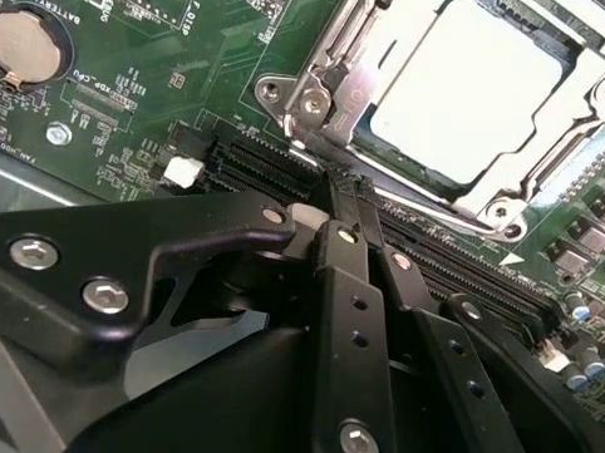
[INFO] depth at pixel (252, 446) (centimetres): 6
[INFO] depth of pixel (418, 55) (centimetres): 13
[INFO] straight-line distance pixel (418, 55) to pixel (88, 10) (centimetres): 9
